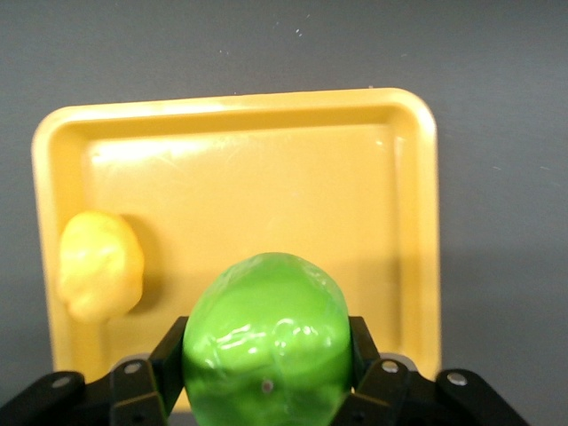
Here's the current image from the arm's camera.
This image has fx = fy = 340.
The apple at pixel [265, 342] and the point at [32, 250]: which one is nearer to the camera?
The apple at pixel [265, 342] is closer.
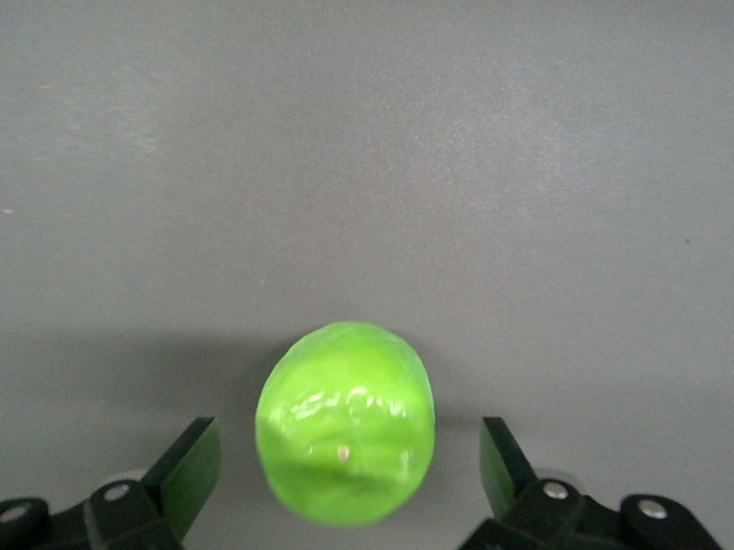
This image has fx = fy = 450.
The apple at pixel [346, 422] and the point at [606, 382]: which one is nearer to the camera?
The apple at pixel [346, 422] is closer.
